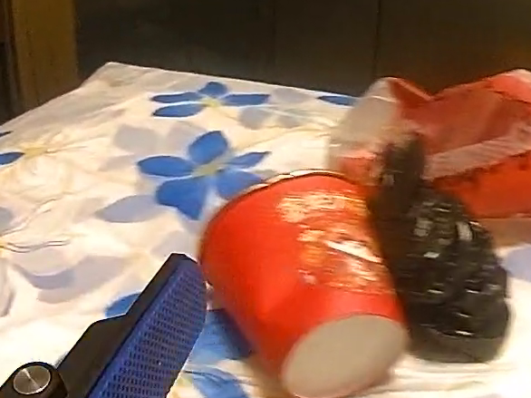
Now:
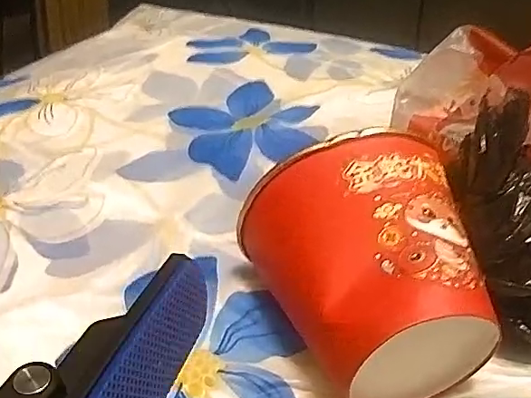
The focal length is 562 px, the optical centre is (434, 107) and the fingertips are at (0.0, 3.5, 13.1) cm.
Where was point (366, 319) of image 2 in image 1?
[295, 323]
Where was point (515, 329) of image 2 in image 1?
[426, 332]
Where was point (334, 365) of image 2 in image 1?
[274, 364]
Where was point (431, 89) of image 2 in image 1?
[359, 134]
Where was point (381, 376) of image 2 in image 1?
[310, 370]
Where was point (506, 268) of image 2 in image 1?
[413, 280]
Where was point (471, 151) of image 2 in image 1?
[380, 186]
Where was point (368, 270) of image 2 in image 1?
[295, 283]
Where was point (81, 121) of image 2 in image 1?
[60, 171]
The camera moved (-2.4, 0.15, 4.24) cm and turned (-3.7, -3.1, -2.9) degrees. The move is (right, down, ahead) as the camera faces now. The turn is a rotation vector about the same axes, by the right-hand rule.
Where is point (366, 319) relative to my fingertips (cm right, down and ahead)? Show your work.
In image 1: (295, 323)
Lens distortion: too large to triangulate
Estimated depth ≈ 14.7 cm
Right of the camera ≈ -1.9 cm
Down from the camera ≈ 5.9 cm
From the fingertips = (right, down, depth) − fingertips = (-1.9, 5.9, 14.7) − (0.0, 3.5, 13.1) = (-1.9, 2.4, 1.6) cm
Would closing now pinch that exact spot? no
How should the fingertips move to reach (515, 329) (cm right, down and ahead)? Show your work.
In image 1: (426, 332)
Lens distortion: too large to triangulate
Estimated depth ≈ 18.8 cm
Right of the camera ≈ 2.9 cm
Down from the camera ≈ 7.9 cm
From the fingertips = (right, down, depth) − fingertips = (2.9, 7.9, 18.8) − (0.0, 3.5, 13.1) = (2.9, 4.4, 5.7) cm
Would closing now pinch that exact spot? no
